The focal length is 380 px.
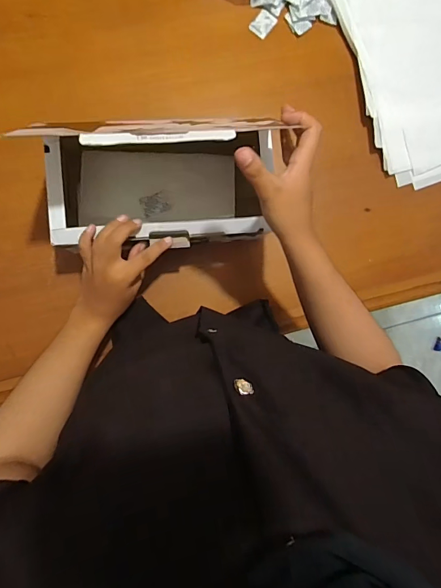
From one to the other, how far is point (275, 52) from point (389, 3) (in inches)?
7.84

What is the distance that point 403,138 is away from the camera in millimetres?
593

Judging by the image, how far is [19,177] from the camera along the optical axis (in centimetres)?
55.4

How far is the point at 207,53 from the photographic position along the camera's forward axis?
591 mm

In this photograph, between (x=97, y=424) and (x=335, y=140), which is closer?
(x=97, y=424)

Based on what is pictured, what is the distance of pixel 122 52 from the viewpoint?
1.895 ft

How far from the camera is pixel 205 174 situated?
0.535m

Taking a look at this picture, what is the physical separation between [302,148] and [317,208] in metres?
0.268

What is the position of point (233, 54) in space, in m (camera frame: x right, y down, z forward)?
(0.021, -0.379, 0.591)

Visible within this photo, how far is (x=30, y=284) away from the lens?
0.554m

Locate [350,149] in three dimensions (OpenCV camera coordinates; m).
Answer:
(0.210, -0.232, 0.602)

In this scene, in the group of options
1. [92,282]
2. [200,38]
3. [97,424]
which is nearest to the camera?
[97,424]

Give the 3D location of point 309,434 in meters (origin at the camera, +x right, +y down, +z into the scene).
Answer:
(0.058, 0.091, 0.249)

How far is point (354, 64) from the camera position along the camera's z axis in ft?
1.917

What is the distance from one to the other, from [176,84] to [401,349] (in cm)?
120.2

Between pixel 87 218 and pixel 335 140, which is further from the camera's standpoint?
pixel 335 140

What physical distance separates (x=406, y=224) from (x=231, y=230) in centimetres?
32.3

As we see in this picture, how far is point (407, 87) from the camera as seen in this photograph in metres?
0.582

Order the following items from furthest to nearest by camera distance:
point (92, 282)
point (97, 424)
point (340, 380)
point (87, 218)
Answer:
point (87, 218) → point (92, 282) → point (340, 380) → point (97, 424)

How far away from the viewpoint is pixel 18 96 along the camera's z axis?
21.71 inches

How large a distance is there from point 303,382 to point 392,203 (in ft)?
1.466

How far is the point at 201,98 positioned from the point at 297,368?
0.495m

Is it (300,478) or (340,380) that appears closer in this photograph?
(300,478)
